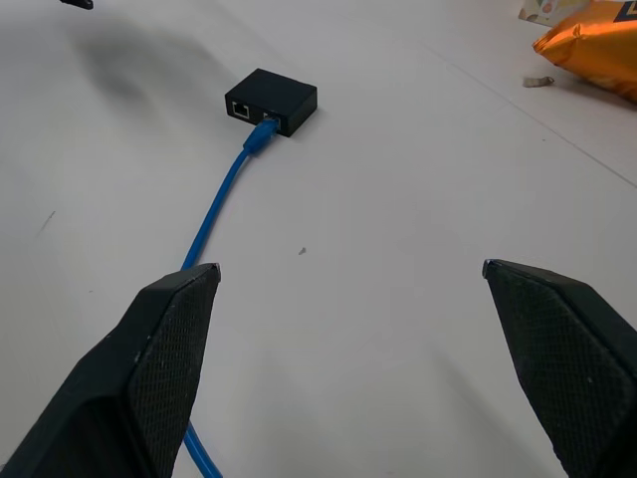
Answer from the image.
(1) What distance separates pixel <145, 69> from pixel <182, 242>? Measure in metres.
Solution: 0.196 m
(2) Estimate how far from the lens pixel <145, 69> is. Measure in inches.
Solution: 13.0 in
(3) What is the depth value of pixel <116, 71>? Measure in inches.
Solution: 12.9 in
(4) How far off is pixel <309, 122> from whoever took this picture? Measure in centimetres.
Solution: 29.8 cm
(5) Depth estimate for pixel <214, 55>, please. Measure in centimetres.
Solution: 35.3 cm
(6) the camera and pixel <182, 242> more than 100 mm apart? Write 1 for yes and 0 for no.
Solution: 1
